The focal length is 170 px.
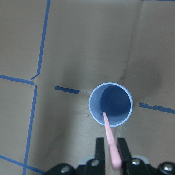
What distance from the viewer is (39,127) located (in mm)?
474

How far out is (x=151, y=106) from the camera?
0.369 metres

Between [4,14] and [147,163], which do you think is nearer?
[147,163]

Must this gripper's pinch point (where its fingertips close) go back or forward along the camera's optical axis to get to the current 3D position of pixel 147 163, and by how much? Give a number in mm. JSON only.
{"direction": "back", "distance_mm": 42}

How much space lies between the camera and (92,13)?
41.1 cm

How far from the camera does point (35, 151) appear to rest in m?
0.481

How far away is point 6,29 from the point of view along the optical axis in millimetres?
504

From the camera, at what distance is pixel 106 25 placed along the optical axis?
39.9 centimetres

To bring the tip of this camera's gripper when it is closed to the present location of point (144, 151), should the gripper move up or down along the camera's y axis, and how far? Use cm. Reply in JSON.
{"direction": "down", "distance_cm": 8.7}

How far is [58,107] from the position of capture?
0.451 metres

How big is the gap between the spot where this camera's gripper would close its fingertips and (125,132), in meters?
0.245

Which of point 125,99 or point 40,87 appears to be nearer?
point 125,99

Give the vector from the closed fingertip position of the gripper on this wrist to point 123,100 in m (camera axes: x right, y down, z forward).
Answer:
(0.061, -0.030, 0.229)

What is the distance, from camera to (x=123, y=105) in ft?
1.273

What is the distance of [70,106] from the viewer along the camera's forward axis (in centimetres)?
43.8

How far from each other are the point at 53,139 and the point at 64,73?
0.181 m

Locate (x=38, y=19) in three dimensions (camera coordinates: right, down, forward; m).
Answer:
(-0.134, -0.185, 0.465)

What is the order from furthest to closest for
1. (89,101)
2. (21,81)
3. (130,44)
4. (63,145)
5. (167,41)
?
(21,81) → (63,145) → (130,44) → (167,41) → (89,101)

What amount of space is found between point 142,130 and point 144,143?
0.094 ft

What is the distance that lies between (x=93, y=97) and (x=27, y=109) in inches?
9.83

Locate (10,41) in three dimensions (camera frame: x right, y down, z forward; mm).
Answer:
(-223, -132, 501)

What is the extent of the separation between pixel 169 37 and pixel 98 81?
18.5 centimetres

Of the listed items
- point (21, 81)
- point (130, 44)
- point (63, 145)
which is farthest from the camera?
point (21, 81)

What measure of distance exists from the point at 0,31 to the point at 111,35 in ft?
1.099

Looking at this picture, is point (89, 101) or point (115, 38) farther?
point (115, 38)

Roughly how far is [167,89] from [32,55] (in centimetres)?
35.8

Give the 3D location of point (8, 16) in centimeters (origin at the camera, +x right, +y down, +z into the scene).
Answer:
(-22.8, -20.5, 50.0)
